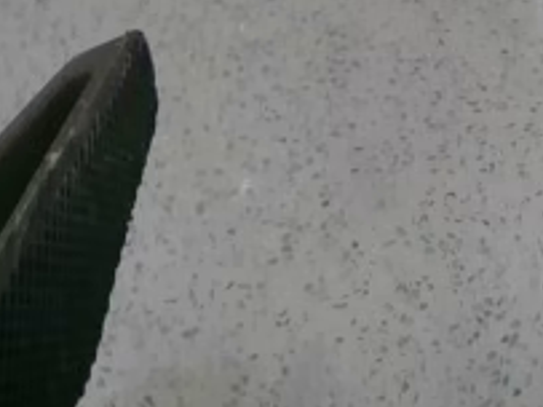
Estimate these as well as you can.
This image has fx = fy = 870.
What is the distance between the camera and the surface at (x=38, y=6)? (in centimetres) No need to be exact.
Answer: 45
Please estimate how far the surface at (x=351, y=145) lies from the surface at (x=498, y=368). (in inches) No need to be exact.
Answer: 5
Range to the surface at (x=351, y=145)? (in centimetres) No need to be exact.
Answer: 36
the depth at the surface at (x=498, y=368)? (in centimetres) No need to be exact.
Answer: 29
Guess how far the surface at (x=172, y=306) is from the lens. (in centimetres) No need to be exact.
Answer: 33
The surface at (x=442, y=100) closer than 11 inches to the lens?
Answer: No
